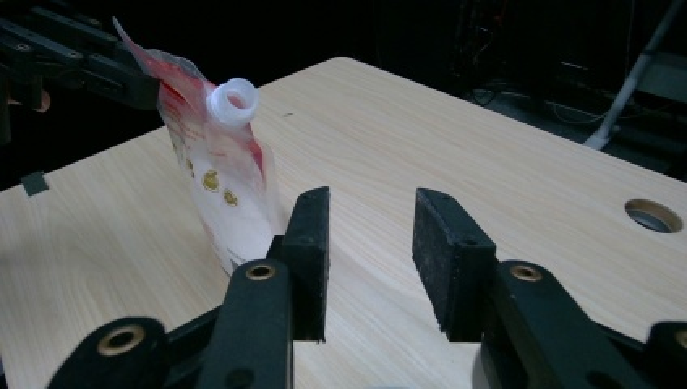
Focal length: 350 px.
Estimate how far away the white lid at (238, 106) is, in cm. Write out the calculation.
True size: about 2.0 cm
Endpoints: (218, 86), (251, 119)
Size in pixels = sqrt((251 - 218)^2 + (119 - 86)^2) = 47 px
Distance from the camera = focal length * true size / size in pixels = 350 * 2.0 / 47 = 14.9 cm
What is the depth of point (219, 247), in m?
0.271
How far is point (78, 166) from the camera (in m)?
0.446
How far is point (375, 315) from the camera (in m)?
0.290
